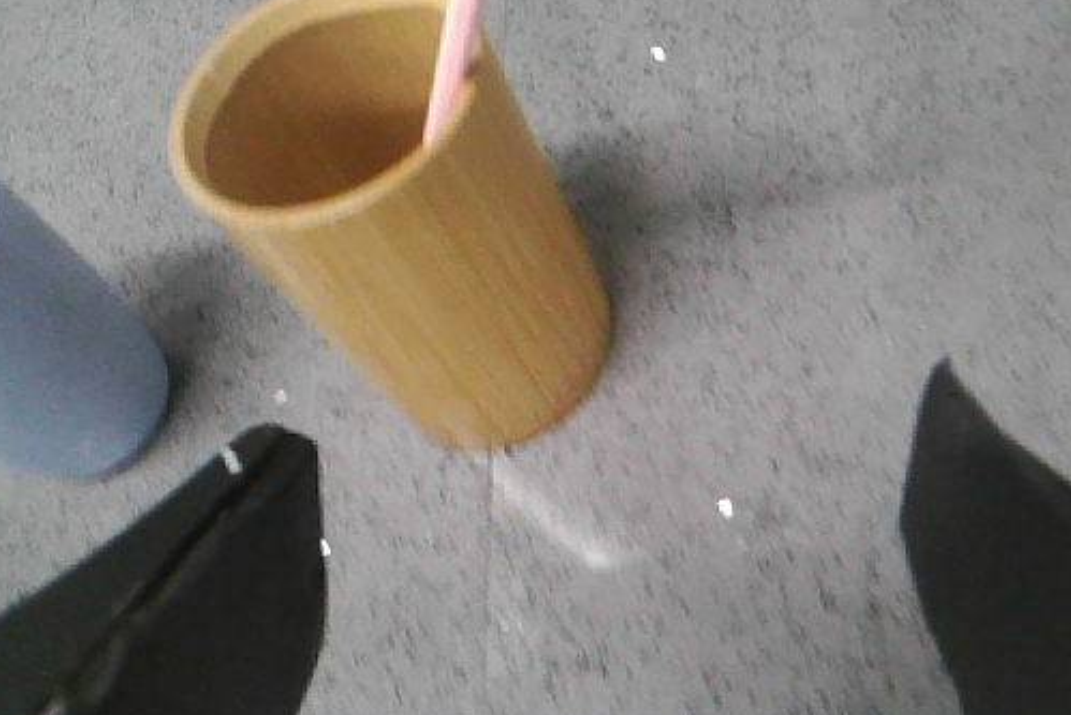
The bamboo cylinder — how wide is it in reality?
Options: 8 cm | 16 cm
8 cm
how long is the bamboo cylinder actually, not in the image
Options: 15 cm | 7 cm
15 cm
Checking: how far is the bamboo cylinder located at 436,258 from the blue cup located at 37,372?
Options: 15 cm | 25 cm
15 cm
